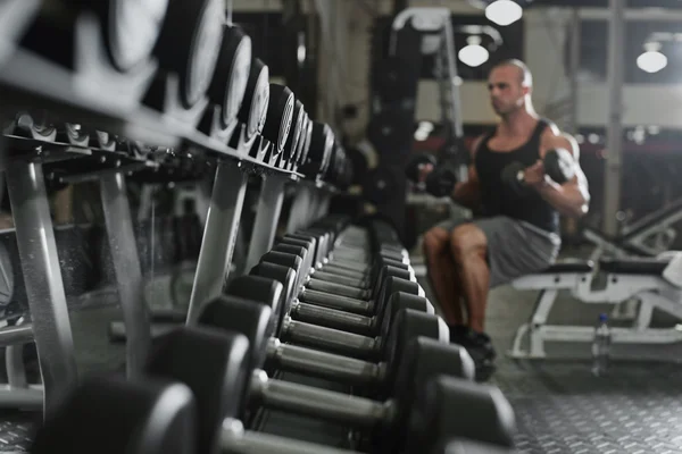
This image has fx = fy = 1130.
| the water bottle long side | 0.21 m. |
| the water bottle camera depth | 3.84 m. |
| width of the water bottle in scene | 0.06 m. |
